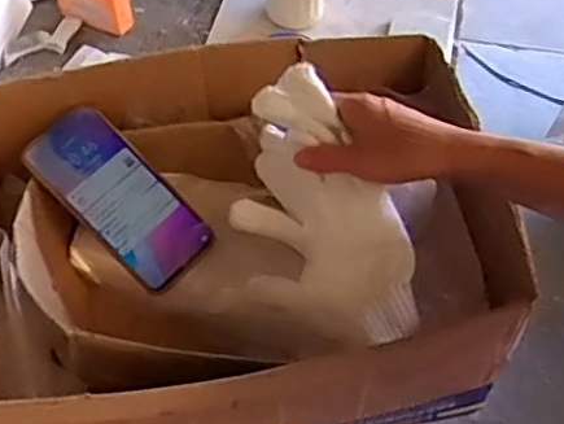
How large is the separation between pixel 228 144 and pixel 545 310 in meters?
1.057

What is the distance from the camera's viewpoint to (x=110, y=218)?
2.084ft

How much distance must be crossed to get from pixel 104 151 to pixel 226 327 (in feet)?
0.600

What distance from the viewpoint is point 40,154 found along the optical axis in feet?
2.034

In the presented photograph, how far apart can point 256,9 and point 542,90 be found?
1.098m

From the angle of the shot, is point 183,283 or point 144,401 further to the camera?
point 183,283

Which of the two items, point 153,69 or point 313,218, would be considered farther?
point 153,69

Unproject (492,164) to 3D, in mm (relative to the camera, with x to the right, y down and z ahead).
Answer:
(137, -31, 479)

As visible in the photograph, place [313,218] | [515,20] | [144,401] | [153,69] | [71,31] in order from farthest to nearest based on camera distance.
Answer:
[515,20]
[71,31]
[153,69]
[313,218]
[144,401]

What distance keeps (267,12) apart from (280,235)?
0.444 meters

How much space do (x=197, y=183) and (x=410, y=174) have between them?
25.6 cm

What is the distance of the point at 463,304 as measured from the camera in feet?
1.943

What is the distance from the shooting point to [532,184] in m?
0.479

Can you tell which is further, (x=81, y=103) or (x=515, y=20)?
(x=515, y=20)

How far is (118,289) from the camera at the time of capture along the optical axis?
25.16 inches

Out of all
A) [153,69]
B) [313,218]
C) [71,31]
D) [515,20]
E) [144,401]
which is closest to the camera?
[144,401]

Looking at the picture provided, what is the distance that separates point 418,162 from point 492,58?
4.830ft

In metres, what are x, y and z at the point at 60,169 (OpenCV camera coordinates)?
(-0.183, -0.035, 0.625)

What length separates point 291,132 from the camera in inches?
21.63

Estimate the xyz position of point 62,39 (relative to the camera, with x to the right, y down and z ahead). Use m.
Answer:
(-0.268, -0.211, 0.924)

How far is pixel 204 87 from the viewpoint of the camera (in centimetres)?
64.8

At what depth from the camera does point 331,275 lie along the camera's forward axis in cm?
57.2

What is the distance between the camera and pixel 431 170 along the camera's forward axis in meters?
0.494
